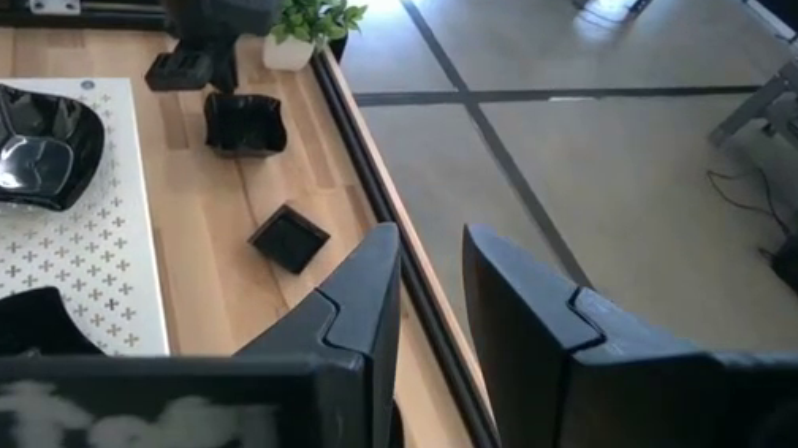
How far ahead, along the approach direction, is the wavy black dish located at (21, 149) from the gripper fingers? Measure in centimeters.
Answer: 21.5 centimeters
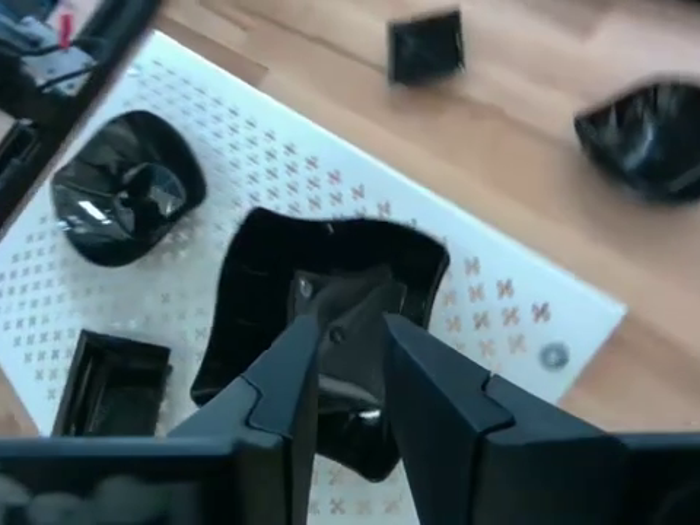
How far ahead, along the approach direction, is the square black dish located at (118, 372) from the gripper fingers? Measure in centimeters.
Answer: 11.0 centimeters
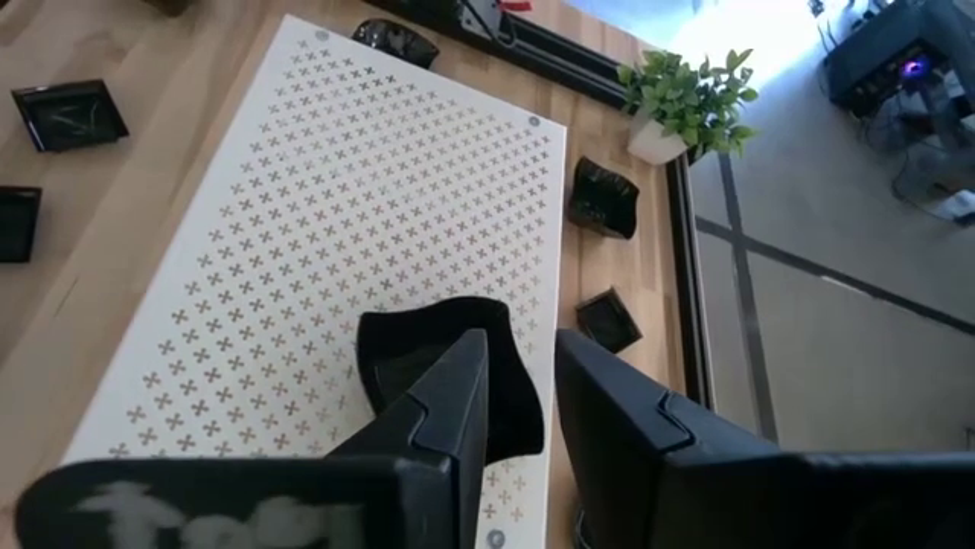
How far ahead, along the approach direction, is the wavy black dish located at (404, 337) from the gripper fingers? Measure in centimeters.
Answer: 13.2 centimeters
